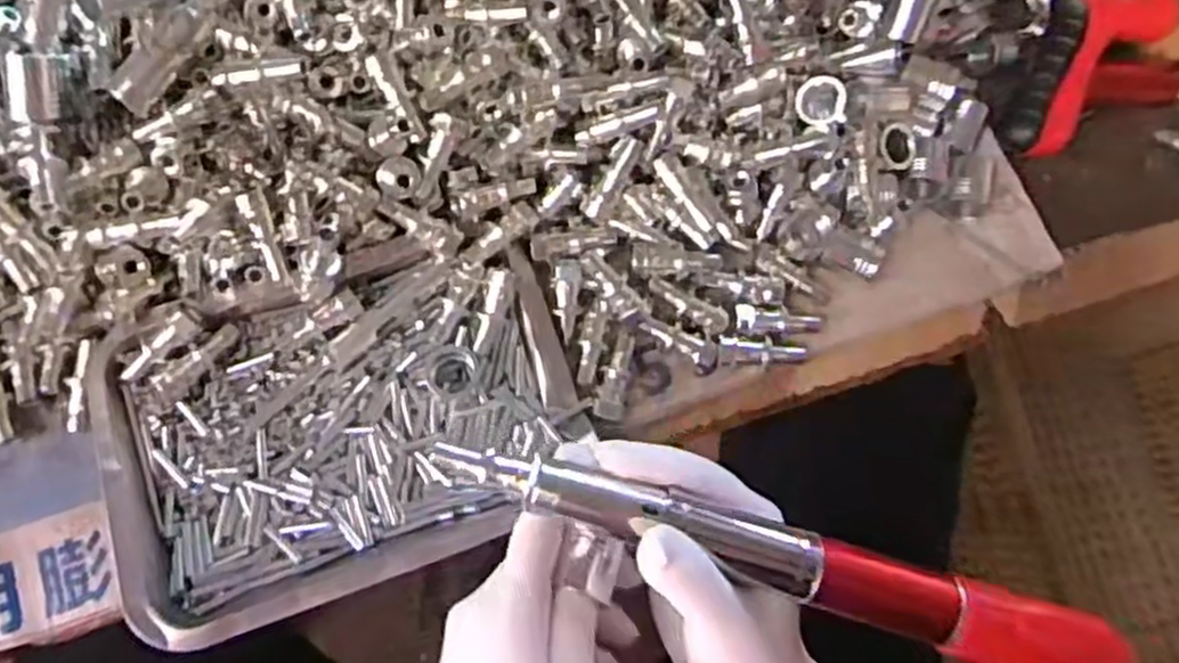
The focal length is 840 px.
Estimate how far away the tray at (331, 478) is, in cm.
46.4
